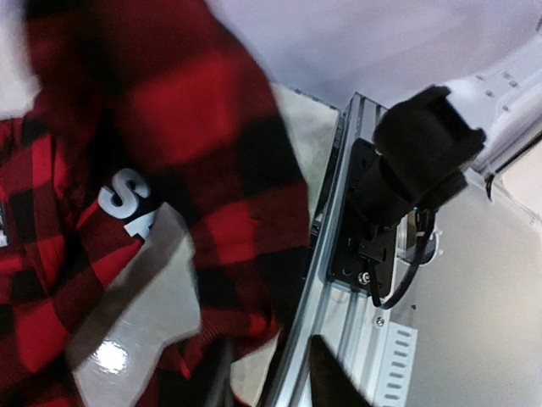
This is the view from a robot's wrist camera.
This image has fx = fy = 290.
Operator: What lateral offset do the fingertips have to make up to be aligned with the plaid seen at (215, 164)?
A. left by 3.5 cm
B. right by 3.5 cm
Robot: A
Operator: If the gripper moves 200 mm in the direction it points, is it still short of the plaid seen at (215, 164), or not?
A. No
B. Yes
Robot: A
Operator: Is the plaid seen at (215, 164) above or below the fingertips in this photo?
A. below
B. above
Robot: B
